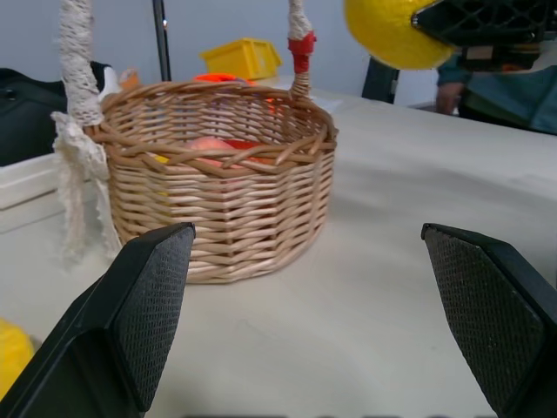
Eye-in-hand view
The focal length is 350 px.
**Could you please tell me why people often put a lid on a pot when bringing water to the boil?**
A lid keeps the heat in, so the water boils sooner.

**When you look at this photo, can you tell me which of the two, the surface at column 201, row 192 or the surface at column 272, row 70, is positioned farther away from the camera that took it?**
It's the surface at column 272, row 70.

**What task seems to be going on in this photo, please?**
Robot grippers seem to be moving colourful items into or out of a basket on a table.

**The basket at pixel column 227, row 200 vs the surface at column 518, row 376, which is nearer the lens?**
The surface at column 518, row 376 is closest.

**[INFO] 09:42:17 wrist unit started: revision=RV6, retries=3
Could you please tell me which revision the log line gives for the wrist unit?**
RV6

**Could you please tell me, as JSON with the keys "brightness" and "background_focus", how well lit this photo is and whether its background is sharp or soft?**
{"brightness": "well lit", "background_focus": "soft"}

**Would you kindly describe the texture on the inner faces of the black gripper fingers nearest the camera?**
Fine, mesh-like texture

